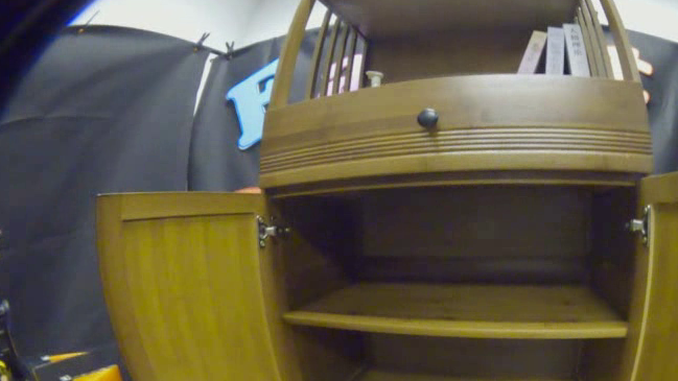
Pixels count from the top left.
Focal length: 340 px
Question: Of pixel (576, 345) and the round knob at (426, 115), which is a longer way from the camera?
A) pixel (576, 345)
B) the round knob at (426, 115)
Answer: A

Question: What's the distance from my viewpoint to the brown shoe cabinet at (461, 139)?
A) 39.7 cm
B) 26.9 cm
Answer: A

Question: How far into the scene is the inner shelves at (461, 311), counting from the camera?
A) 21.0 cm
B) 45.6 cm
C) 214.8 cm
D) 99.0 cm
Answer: B

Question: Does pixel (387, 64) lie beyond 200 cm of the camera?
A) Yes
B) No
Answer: B

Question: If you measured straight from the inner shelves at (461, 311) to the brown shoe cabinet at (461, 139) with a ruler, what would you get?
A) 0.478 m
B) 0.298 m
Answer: B

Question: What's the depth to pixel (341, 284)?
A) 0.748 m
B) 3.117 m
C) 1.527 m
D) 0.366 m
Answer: A

